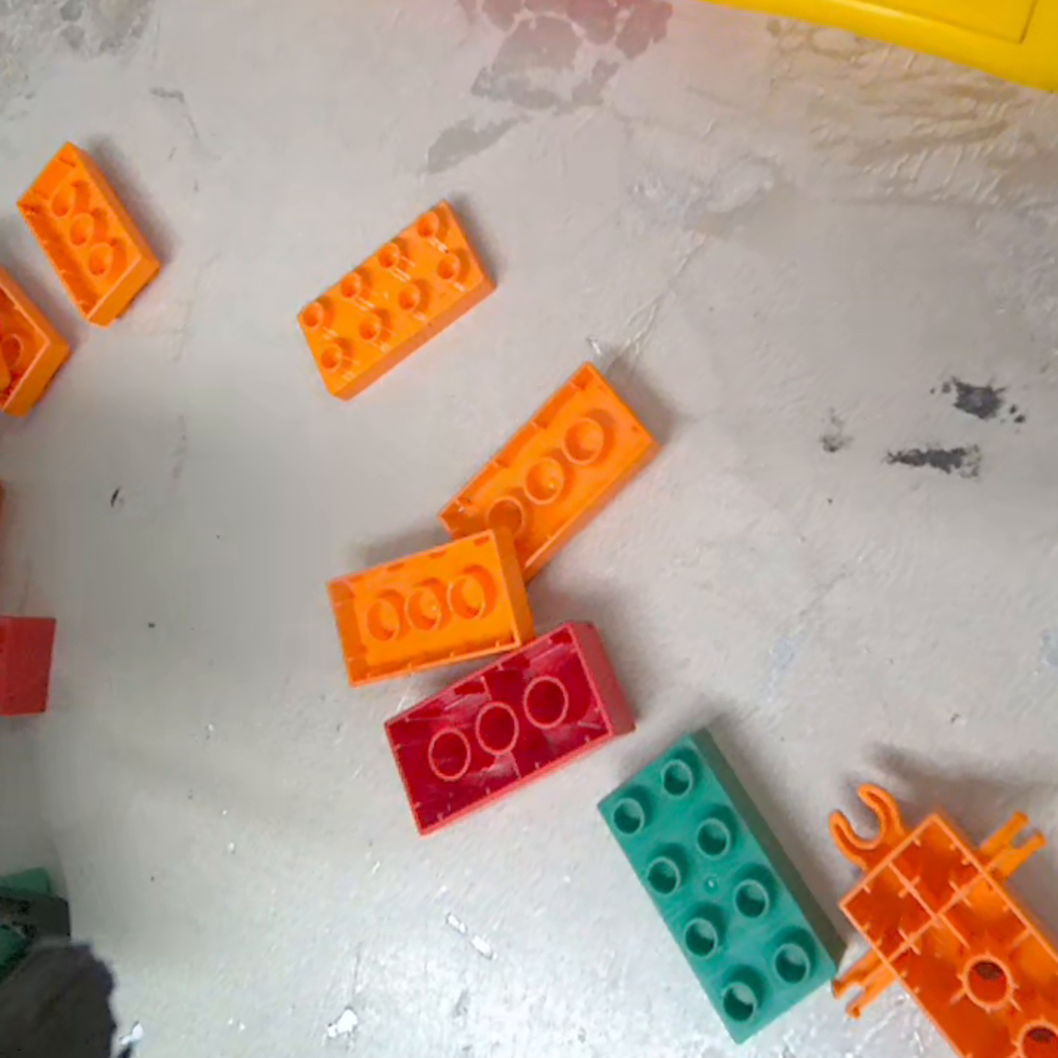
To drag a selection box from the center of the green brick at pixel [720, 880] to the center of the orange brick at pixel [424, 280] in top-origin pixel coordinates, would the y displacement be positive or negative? Negative
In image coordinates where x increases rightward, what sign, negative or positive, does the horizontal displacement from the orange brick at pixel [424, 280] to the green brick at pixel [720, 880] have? Positive
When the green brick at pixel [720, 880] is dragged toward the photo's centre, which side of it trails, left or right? Right
